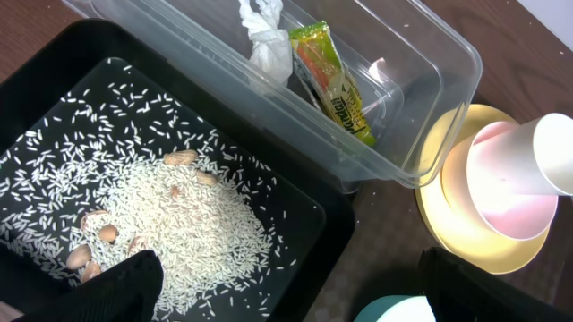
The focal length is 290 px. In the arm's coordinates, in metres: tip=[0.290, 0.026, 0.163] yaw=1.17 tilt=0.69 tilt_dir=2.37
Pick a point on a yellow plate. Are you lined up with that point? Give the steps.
Yellow plate: pixel (500, 254)
Going straight down, the gripper lands at: (231, 233)
Gap right in the image ≈ 0.289 m
Gap up in the image ≈ -0.025 m
Image right, in the arm's axes = (cos(yaw), sin(yaw)) = (cos(1.17), sin(1.17)) = (0.390, 0.921)
Image up, in the arm's axes = (-sin(yaw), cos(yaw)) = (-0.921, 0.390)
Move = gap right × image right + gap up × image up = 0.289 × (0.390, 0.921) + (-0.025) × (-0.921, 0.390) = (0.136, 0.256) m
Goal = tip + move = (0.290, 0.026) + (0.136, 0.256) = (0.426, 0.282) m
Distance to move = √(0.136² + 0.256²) = 0.290 m
Lined up (within 0.02 m)? 0.290 ≥ 0.02, so no
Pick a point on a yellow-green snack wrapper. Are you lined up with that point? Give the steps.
Yellow-green snack wrapper: pixel (323, 74)
Going straight down, the gripper lands at: (231, 233)
Gap right in the image ≈ 0.078 m
Gap up in the image ≈ 0.148 m
Image right, in the arm's axes = (cos(yaw), sin(yaw)) = (cos(1.17), sin(1.17)) = (0.390, 0.921)
Image up, in the arm's axes = (-sin(yaw), cos(yaw)) = (-0.921, 0.390)
Move = gap right × image right + gap up × image up = 0.078 × (0.390, 0.921) + 0.148 × (-0.921, 0.390) = (-0.106, 0.130) m
Goal = tip + move = (0.290, 0.026) + (-0.106, 0.130) = (0.184, 0.156) m
Distance to move = √((-0.106)² + 0.130²) = 0.168 m
Lined up (within 0.02 m)? 0.168 ≥ 0.02, so no
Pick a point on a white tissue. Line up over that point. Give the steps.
White tissue: pixel (271, 57)
Going straight down, the gripper lands at: (231, 233)
Gap right in the image ≈ 0.025 m
Gap up in the image ≈ 0.152 m
Image right, in the arm's axes = (cos(yaw), sin(yaw)) = (cos(1.17), sin(1.17)) = (0.390, 0.921)
Image up, in the arm's axes = (-sin(yaw), cos(yaw)) = (-0.921, 0.390)
Move = gap right × image right + gap up × image up = 0.025 × (0.390, 0.921) + 0.152 × (-0.921, 0.390) = (-0.130, 0.082) m
Goal = tip + move = (0.290, 0.026) + (-0.130, 0.082) = (0.160, 0.108) m
Distance to move = √((-0.130)² + 0.082²) = 0.154 m
Lined up to begin with (within 0.02 m)? 0.154 ≥ 0.02, so no
